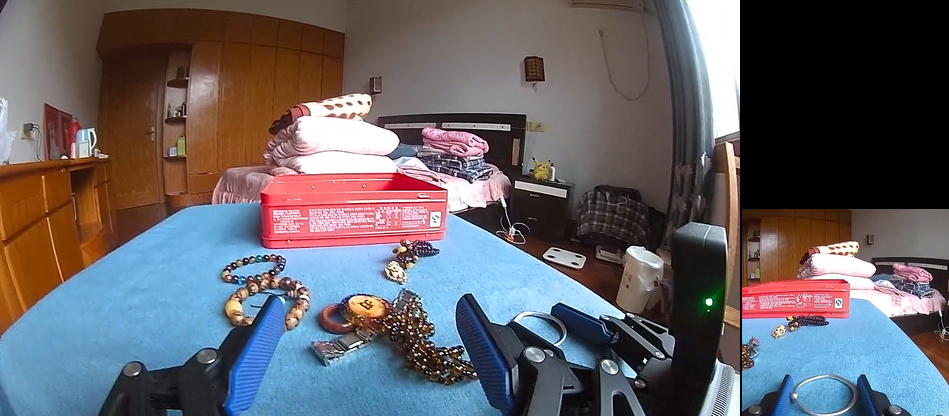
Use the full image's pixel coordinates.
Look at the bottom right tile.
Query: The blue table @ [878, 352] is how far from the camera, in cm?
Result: 18.1 centimetres.
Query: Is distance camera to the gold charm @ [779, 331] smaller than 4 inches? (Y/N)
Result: N.
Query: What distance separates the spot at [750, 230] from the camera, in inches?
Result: 116.6 inches.
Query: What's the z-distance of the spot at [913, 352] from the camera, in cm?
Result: 18.7 centimetres.
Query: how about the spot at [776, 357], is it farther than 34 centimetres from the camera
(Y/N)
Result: N.
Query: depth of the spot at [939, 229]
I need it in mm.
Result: 2080 millimetres.
